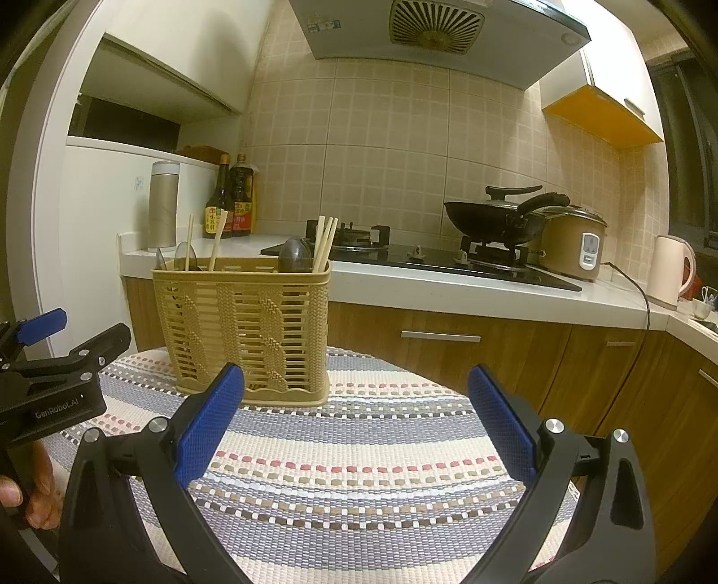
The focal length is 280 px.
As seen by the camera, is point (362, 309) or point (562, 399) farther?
point (562, 399)

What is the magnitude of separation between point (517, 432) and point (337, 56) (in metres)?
1.21

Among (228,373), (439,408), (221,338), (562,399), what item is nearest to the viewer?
(228,373)

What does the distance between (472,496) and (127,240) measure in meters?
0.74

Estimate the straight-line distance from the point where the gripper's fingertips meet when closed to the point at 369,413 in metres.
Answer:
0.16

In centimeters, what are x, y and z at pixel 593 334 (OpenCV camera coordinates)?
(51.4, 9.2, 43.4)

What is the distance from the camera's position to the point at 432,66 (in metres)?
0.79

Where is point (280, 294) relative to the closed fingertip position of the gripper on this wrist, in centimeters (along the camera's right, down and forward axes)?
(-6.8, -3.5, 10.2)

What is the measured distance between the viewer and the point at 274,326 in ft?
0.79

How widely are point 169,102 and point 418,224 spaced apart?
1029mm

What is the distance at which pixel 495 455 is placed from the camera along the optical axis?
0.670 feet

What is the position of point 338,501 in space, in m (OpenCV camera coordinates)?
(-0.015, 0.156, 0.164)

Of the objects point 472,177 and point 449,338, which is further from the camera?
point 472,177

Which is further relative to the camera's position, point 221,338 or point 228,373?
point 221,338

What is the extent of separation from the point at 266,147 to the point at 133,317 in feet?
2.52

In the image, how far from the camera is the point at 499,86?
0.78 meters

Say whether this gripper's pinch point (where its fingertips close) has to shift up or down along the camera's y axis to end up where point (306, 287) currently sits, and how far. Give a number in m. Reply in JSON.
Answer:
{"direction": "up", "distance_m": 0.041}

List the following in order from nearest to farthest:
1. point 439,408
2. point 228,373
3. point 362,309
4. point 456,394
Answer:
1. point 228,373
2. point 439,408
3. point 456,394
4. point 362,309

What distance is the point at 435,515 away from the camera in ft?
0.49

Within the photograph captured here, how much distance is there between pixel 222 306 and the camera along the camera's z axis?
0.750 ft

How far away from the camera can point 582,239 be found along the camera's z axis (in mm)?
672

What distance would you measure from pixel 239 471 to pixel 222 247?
53.7 centimetres

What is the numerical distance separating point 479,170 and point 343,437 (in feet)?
3.29

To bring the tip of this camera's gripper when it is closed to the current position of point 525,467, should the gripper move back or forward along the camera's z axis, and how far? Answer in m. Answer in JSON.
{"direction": "back", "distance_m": 0.072}

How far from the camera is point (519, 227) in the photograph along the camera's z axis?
582 millimetres

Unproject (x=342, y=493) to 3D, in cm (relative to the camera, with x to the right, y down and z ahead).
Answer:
(-1.2, 15.4, 17.1)

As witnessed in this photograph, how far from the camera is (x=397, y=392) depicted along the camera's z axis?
30.3 cm
